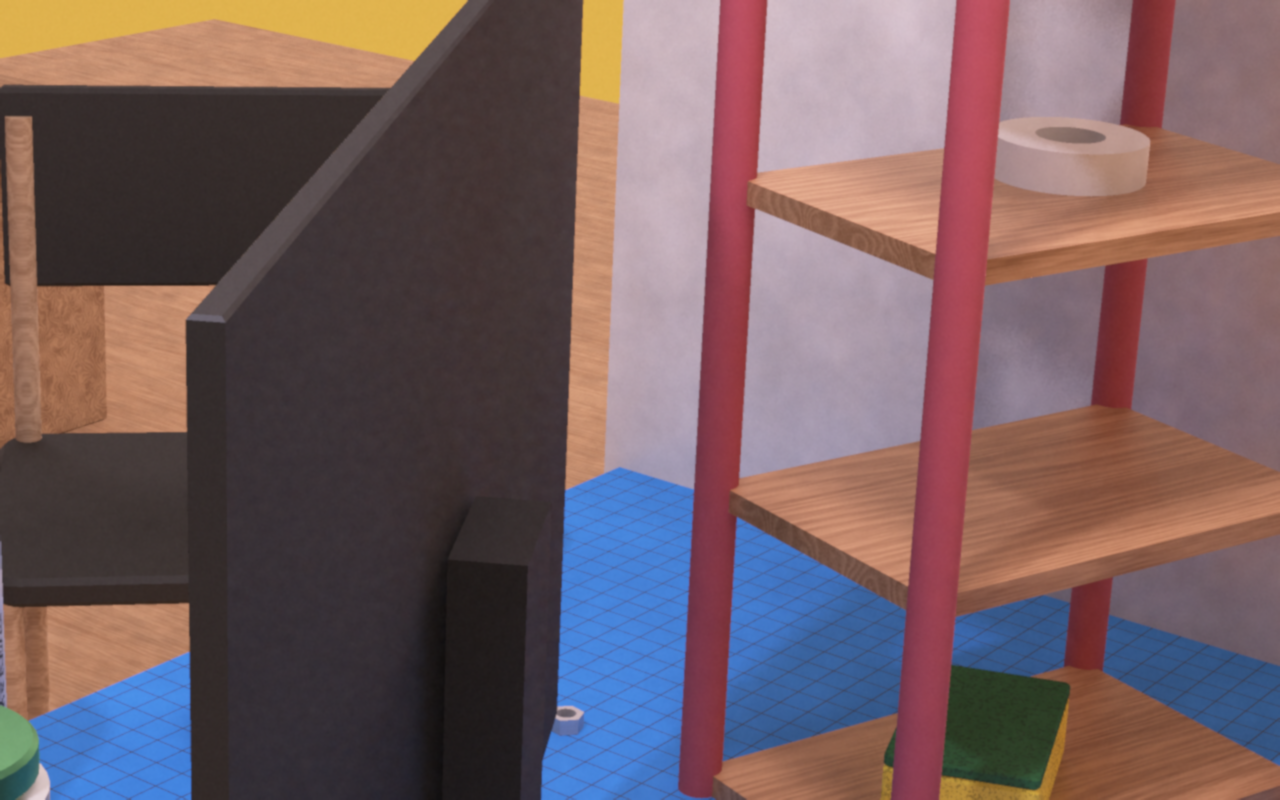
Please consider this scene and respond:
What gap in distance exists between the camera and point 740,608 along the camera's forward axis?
1.51 metres

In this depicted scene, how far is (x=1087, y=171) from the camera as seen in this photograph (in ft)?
3.92

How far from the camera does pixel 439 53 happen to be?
2.530ft

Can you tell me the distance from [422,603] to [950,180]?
0.36m

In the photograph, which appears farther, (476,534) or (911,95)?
(911,95)

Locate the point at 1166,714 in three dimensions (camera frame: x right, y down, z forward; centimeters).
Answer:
(26.8, 16.0, 138.0)

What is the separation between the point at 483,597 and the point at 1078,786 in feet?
1.78

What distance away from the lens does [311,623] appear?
0.64m

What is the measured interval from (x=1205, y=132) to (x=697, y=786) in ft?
1.45

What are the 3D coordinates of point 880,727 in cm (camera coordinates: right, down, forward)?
(12.0, 16.3, 135.1)

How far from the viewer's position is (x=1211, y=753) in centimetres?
133.9

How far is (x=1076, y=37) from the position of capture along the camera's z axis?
1.45 m

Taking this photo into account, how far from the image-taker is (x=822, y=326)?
1.60 m

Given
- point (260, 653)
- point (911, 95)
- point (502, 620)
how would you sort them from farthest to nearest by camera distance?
point (911, 95) → point (502, 620) → point (260, 653)

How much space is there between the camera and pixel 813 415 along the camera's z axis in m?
1.62

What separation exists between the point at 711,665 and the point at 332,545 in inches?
24.89

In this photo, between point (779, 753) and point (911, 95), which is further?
point (911, 95)
